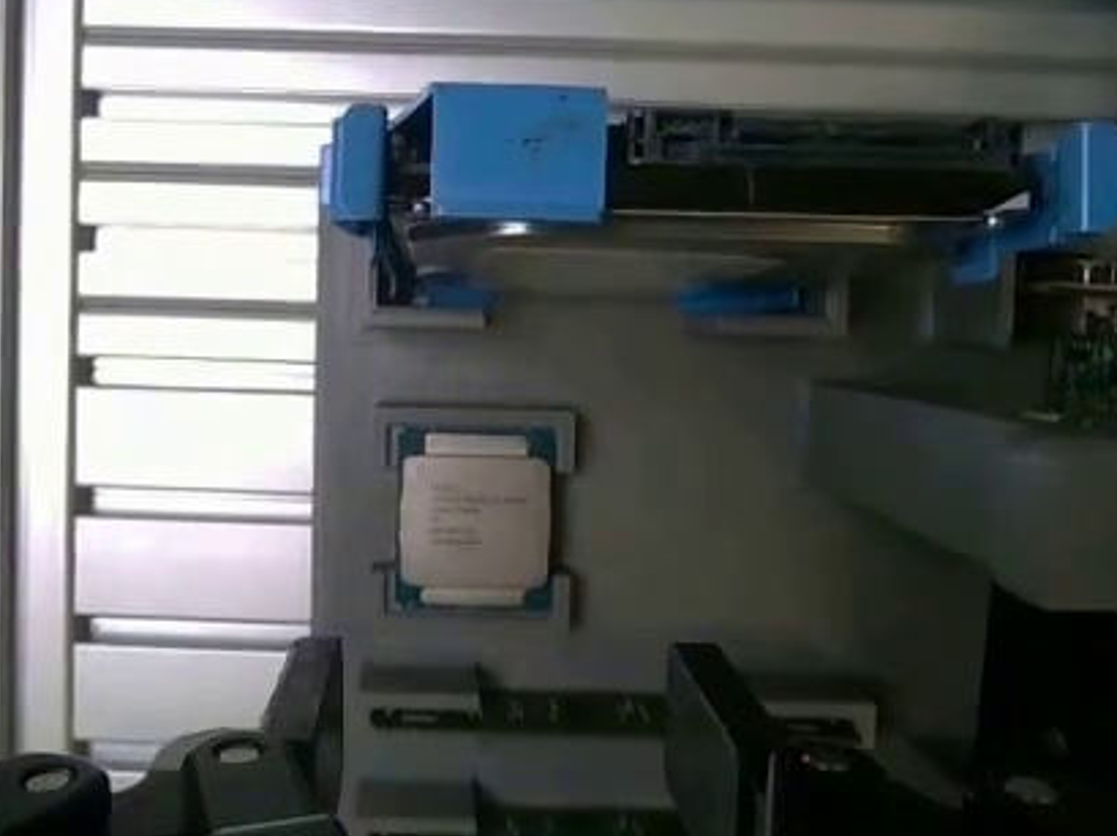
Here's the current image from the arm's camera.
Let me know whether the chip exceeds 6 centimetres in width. No
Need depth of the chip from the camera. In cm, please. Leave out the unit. 30.3
